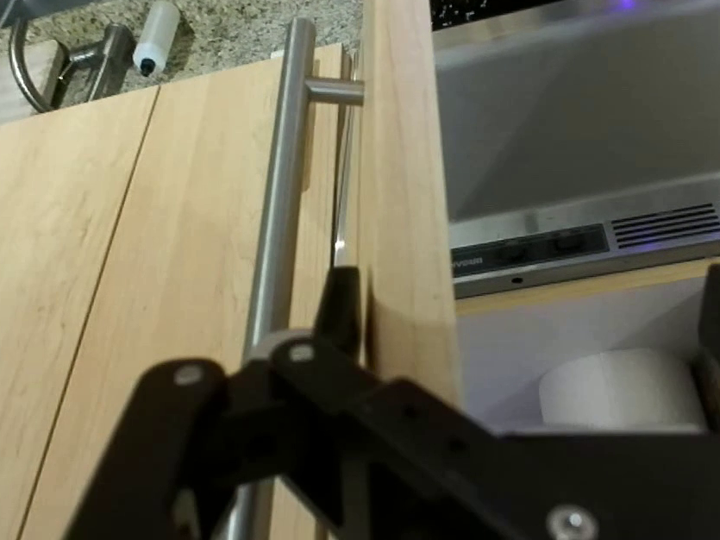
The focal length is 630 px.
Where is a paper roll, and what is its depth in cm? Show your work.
Pixel: (622, 388)
Edges: (539, 391), (696, 391)
Apparent span = 696 - 539 = 157 px
Real span: about 14.9 cm
Depth = focal length * real span / apparent span = 630 * 14.9 / 157 = 59.8 cm
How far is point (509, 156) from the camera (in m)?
0.528
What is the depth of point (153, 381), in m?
0.104
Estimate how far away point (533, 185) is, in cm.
54.1
